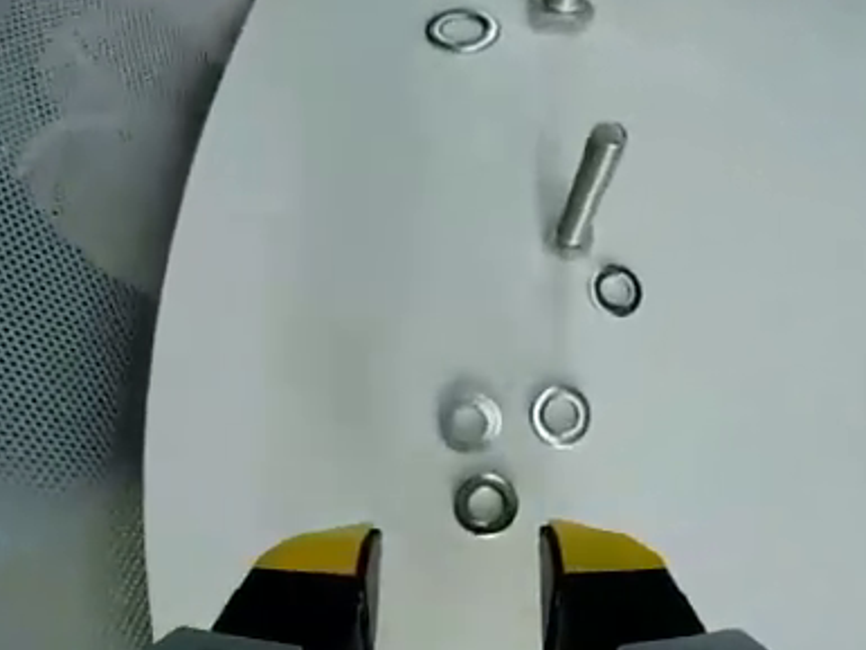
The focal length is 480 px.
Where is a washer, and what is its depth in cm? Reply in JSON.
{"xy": [484, 502], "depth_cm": 13.8}
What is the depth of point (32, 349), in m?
0.145
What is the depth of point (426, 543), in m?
0.135
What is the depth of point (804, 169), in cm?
16.9
